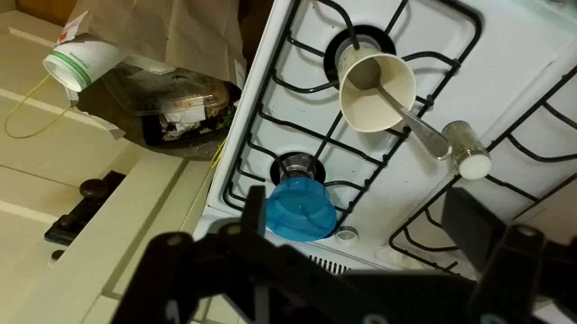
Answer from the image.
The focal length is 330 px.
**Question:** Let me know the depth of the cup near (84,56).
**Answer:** The cup near (84,56) lies at roughly 48.2 centimetres from the camera.

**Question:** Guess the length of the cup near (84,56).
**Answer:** The true length of the cup near (84,56), not its pixel size, is 8.9 centimetres.

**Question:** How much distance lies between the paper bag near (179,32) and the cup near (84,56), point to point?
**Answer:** The Euclidean distance from the paper bag near (179,32) to the cup near (84,56) measures 15.0 centimetres.

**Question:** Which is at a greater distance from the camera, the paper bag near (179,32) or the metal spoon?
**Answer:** Of the paper bag near (179,32) and the metal spoon, the one sitting further away is the paper bag.

